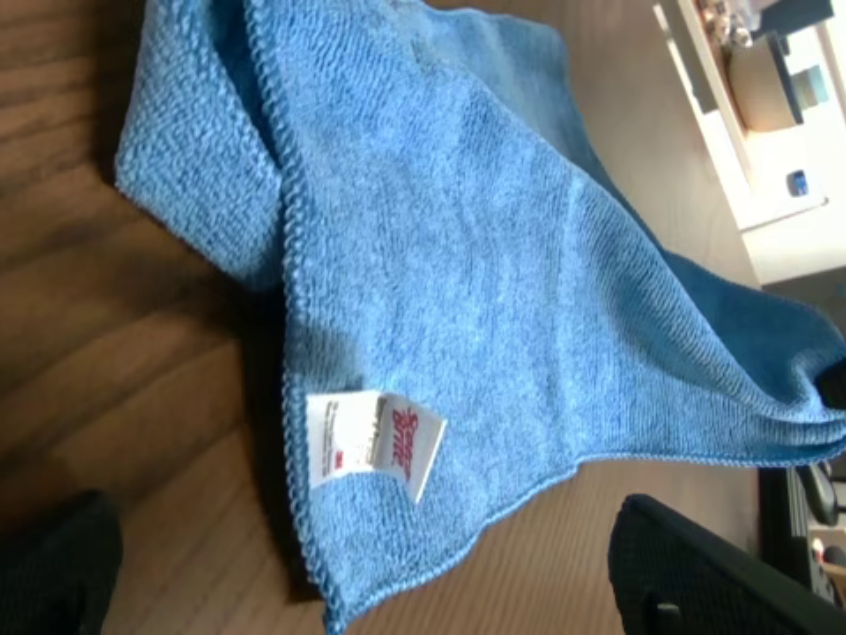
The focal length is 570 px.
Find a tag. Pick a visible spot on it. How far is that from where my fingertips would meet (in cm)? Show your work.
Where the fingertips would meet: at (353, 521), depth: about 9.5 cm
Tag: at (372, 438), depth: about 13.7 cm
Forward = object depth - fingertip depth = 13.7 - 9.5 = 4.2 cm
Right of the fingertips: about 0.4 cm
Down from the fingertips: about -0.5 cm
Total distance = sqrt(forward^2 + right^2 + down^2) = sqrt(4.2^2 + 0.4^2 + (-0.5)^2) = 4.2 cm
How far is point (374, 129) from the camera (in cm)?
15.9
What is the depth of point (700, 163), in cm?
65.6
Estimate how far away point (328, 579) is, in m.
0.125
